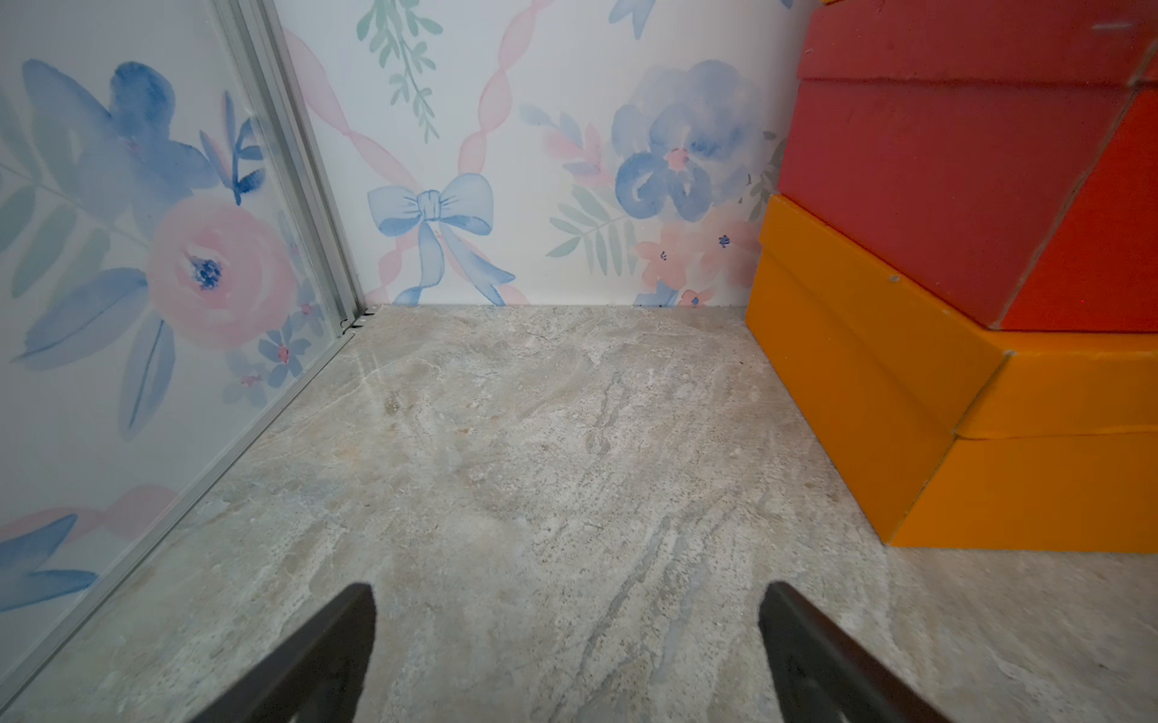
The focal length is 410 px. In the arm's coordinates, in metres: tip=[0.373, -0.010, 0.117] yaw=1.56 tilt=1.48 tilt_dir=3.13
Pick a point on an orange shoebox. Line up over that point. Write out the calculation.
Orange shoebox: pixel (987, 435)
Spot straight below the gripper: below the image
Gap right in the image: about 0.177 m
Gap up in the image: about 0.078 m
Image right, in the arm's axes = (cos(yaw), sin(yaw)) = (cos(1.56), sin(1.56)) = (0.011, 1.000)
Image up, in the arm's axes = (-sin(yaw), cos(yaw)) = (-1.000, 0.011)
Move = gap right * image right + gap up * image up = 0.177 * (0.011, 1.000) + 0.078 * (-1.000, 0.011) = (-0.076, 0.178) m
New position = tip + move = (0.373, -0.010) + (-0.076, 0.178) = (0.297, 0.168) m
Distance to move = sqrt((-0.076)^2 + 0.178^2) = 0.194 m
Lined up already (within 0.02 m)? 0.194 >= 0.02, so no
